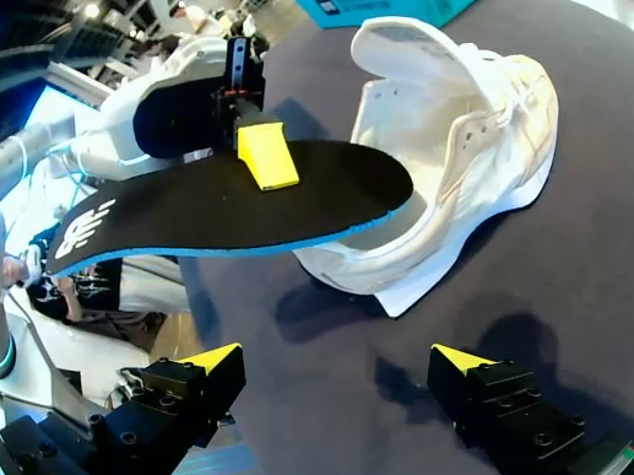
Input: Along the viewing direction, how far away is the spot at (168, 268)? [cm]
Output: roughly 138 cm
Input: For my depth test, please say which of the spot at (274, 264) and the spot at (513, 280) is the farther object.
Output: the spot at (274, 264)
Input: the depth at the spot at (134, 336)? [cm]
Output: roughly 222 cm
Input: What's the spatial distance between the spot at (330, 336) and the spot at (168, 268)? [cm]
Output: roughly 147 cm
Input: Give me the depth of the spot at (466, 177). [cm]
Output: roughly 12 cm
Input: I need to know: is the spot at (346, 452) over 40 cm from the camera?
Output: nope
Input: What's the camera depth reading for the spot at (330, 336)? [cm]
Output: roughly 24 cm
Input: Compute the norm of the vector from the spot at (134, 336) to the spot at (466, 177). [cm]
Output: roughly 322 cm
